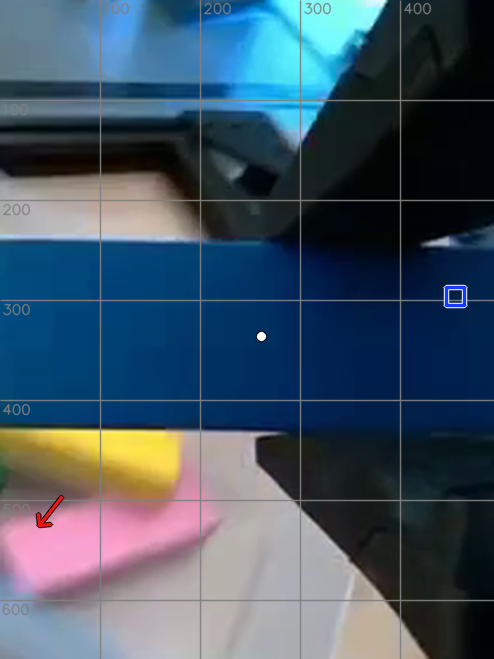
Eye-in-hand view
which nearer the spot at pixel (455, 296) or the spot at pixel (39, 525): the spot at pixel (455, 296)
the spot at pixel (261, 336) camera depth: 96 mm
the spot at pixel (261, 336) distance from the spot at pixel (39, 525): 165 mm
